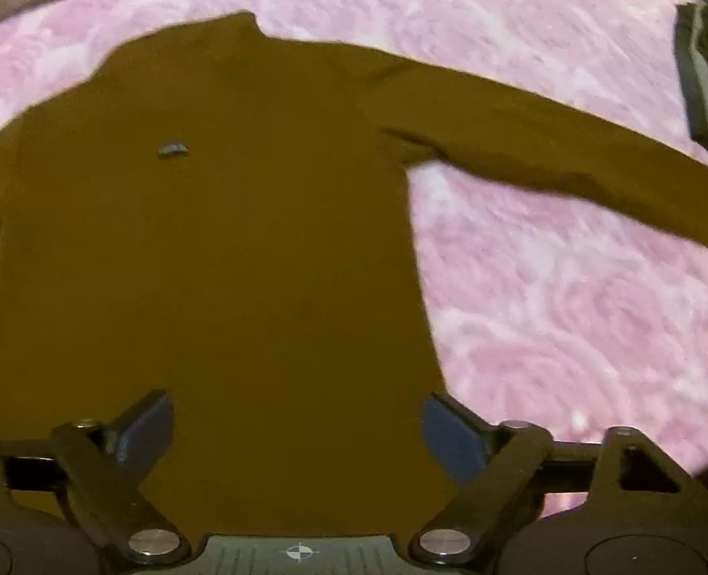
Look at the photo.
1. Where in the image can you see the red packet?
I can't answer that: there isn't a red packet in the photo.
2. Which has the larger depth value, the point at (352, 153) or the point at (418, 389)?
The point at (352, 153).
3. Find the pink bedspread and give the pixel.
(532, 300)
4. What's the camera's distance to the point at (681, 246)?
Around 406 mm.
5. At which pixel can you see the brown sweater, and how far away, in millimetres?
(208, 234), 399 mm
